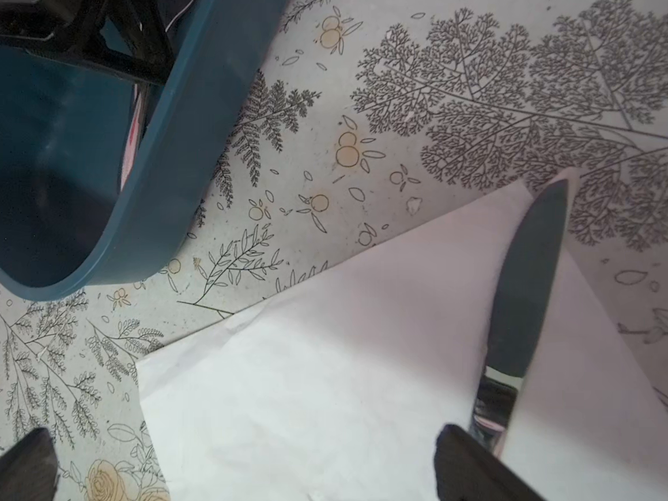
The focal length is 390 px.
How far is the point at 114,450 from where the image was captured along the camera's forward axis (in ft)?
0.658

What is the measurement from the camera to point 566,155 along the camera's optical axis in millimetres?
168

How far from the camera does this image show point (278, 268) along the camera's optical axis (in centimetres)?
19.0

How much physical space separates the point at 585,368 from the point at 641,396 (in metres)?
0.015

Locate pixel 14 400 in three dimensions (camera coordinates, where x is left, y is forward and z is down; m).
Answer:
(0.212, 0.223, 0.095)

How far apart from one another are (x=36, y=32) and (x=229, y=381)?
6.49 inches

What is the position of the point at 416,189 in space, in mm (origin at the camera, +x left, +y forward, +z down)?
(-34, 179, -25)

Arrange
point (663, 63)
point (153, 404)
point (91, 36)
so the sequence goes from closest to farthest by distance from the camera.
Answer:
point (91, 36)
point (663, 63)
point (153, 404)

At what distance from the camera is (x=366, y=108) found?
0.188 m

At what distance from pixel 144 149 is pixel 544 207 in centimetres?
15.2

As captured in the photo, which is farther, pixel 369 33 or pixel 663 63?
pixel 369 33

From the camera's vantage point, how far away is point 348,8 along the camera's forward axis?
196mm

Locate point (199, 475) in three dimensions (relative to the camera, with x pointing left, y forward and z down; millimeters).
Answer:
(66, 183, 102)

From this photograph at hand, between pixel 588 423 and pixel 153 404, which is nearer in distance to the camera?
pixel 588 423

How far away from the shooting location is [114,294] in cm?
21.2

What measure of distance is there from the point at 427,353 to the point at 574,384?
4.6 centimetres

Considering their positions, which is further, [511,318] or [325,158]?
[325,158]

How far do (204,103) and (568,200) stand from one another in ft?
0.475

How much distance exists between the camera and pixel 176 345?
0.194 m

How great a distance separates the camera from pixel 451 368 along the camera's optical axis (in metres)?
0.167

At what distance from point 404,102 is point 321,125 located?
0.126 ft

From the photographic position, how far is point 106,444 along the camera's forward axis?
20.2 cm

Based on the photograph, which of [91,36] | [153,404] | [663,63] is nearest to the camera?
[91,36]
